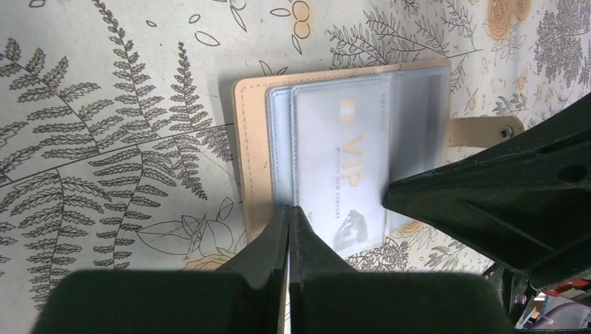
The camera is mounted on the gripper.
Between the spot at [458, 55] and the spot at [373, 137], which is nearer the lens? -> the spot at [373, 137]
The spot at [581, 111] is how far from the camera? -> approximately 13.7 cm
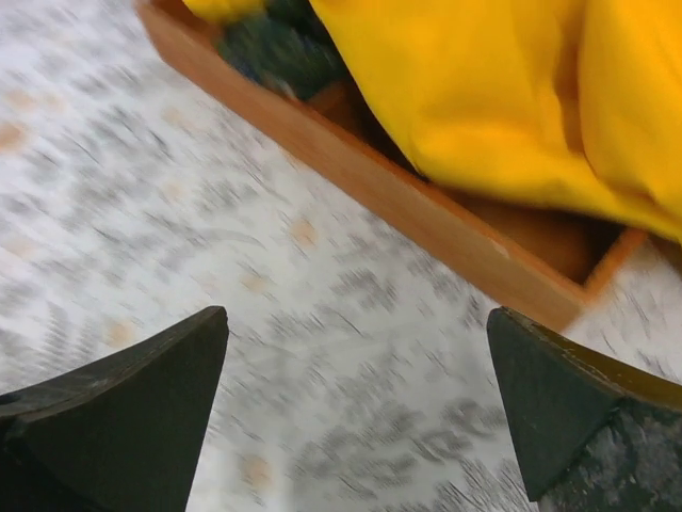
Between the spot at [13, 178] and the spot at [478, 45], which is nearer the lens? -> the spot at [478, 45]
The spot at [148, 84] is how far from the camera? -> approximately 35.2 cm
